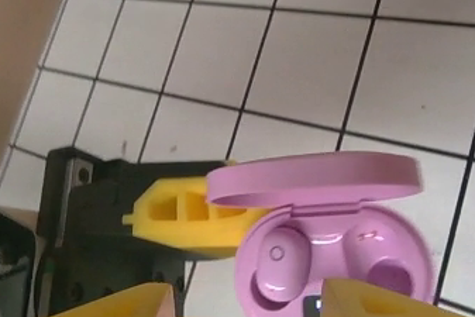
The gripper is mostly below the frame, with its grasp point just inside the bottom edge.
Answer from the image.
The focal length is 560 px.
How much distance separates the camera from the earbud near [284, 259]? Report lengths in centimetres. around 16.1 cm
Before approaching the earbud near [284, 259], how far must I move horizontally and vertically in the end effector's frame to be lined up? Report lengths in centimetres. right 1.2 cm and down 4.0 cm
